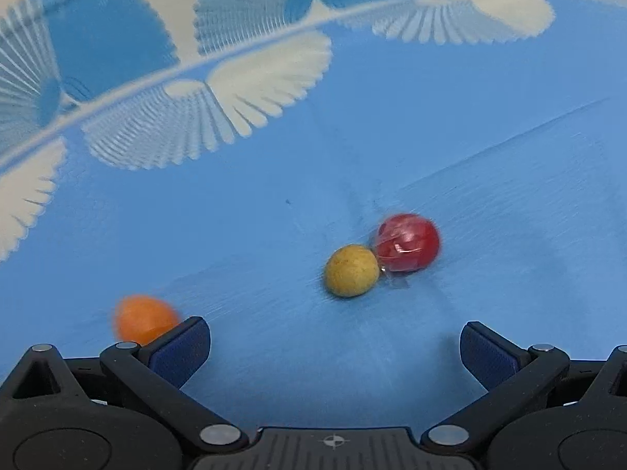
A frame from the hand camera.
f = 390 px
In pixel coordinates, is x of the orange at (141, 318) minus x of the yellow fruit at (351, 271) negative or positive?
negative
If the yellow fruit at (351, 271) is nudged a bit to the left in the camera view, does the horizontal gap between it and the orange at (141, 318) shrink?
yes
